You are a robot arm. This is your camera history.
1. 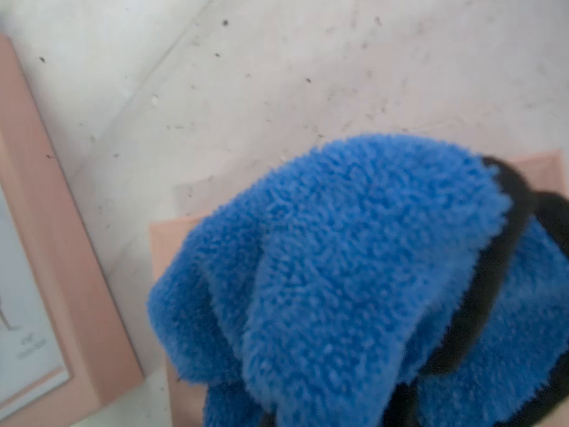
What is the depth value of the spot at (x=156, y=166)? Around 14.7 cm.
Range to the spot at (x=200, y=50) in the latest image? The spot at (x=200, y=50) in the latest image sits about 13.6 cm away.
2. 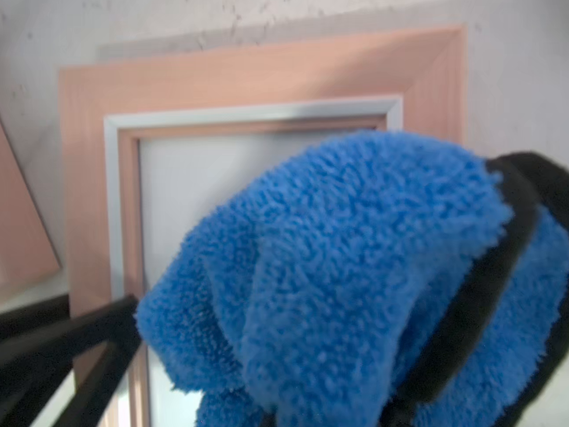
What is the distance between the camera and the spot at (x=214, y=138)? 12.1 cm, roughly.
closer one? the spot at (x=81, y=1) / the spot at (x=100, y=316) Pretty sure it's the spot at (x=100, y=316).
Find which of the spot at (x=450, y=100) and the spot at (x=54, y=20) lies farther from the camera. The spot at (x=54, y=20) is farther.
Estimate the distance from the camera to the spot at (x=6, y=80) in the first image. Its depth is about 16.9 cm.
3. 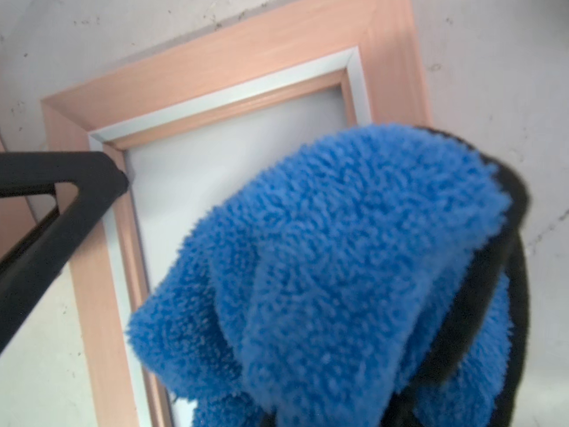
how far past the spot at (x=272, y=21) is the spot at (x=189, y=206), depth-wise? Roughly 2.2 cm farther from the camera.
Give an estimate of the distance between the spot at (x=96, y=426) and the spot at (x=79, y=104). 14.7 cm or so.
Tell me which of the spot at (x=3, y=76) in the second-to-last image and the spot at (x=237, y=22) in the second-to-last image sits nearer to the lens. the spot at (x=237, y=22) in the second-to-last image
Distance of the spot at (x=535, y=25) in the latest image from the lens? Approximately 8.4 cm.
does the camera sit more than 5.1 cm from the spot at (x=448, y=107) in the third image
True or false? True
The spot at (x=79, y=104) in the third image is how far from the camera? Looks like 14.0 cm.
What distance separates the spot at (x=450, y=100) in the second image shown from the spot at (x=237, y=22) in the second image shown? Straight line: 8.4 cm.
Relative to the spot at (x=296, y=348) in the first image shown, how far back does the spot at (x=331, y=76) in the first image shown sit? I'd say 5.4 cm.
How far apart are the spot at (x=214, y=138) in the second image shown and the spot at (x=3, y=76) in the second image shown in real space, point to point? Just about 11.8 cm.
